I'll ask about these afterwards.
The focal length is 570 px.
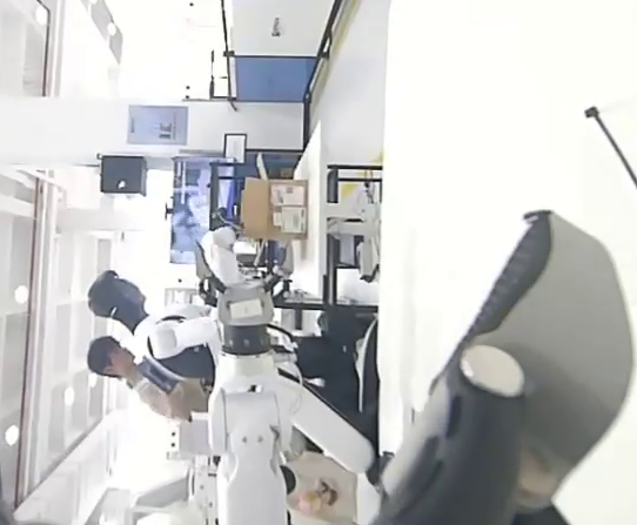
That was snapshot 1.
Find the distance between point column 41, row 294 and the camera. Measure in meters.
The depth is 5.1m.
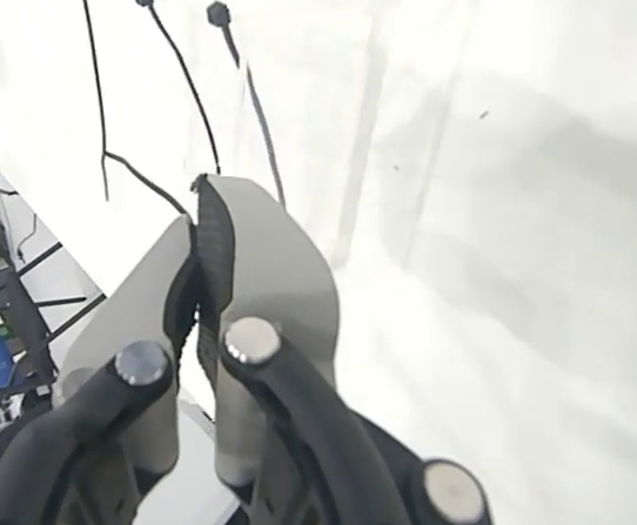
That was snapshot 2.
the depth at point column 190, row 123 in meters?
0.2m from the camera.
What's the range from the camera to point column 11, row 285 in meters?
I'd say 2.4m.
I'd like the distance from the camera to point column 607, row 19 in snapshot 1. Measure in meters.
Estimated at 0.3m.
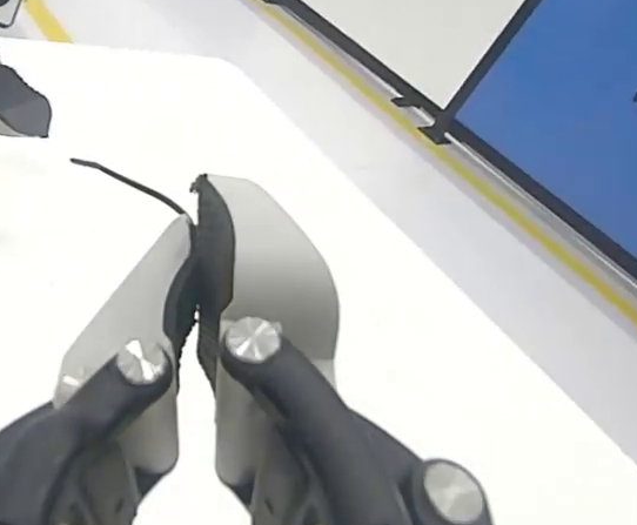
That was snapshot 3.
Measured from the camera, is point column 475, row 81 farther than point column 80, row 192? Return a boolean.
true
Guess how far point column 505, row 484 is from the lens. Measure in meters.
Approximately 0.4m.
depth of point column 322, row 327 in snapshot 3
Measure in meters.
Somewhere near 0.1m.
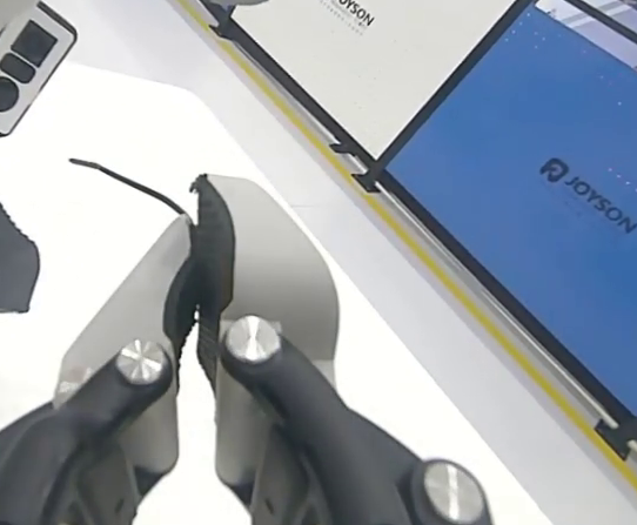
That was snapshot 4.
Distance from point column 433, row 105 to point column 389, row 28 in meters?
Just about 0.4m.
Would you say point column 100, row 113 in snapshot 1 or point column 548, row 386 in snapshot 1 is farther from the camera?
I think point column 100, row 113 in snapshot 1.
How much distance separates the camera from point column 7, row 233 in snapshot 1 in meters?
Somewhere near 4.8m.
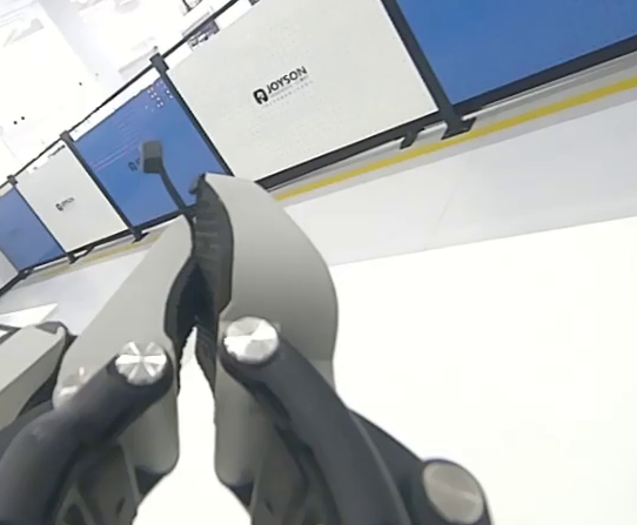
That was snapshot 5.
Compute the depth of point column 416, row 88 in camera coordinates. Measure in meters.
I'd say 2.5m.
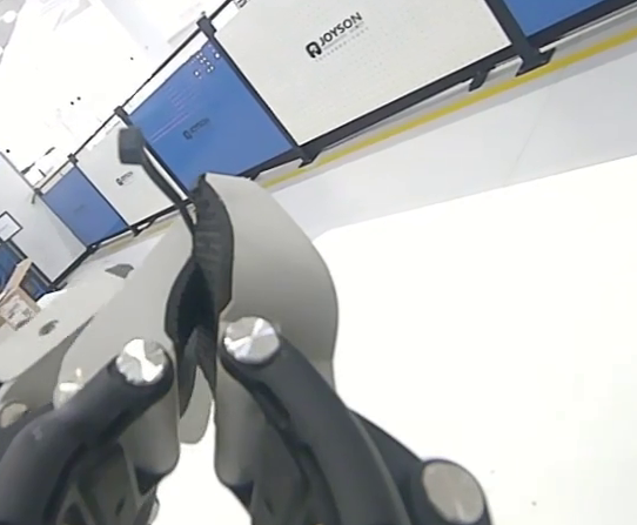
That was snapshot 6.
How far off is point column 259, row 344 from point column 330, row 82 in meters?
Close to 2.9m.
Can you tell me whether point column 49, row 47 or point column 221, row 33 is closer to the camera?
Point column 221, row 33.
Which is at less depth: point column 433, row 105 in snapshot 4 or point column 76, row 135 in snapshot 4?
That's point column 76, row 135 in snapshot 4.
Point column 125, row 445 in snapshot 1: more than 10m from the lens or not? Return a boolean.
false
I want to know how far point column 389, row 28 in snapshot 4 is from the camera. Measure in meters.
2.5m from the camera.
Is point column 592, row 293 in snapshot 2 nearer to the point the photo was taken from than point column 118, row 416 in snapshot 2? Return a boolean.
false
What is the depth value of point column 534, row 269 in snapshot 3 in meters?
Its depth is about 2.1m.
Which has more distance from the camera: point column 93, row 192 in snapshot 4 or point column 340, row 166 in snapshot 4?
It would be point column 340, row 166 in snapshot 4.
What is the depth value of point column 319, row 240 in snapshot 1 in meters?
It's about 1.8m away.
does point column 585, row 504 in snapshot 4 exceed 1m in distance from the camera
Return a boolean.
true
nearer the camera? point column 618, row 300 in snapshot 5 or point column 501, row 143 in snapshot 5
Point column 618, row 300 in snapshot 5.
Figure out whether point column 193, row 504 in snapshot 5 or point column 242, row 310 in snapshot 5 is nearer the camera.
Point column 242, row 310 in snapshot 5 is in front.
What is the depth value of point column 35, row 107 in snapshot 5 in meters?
Approximately 5.4m.
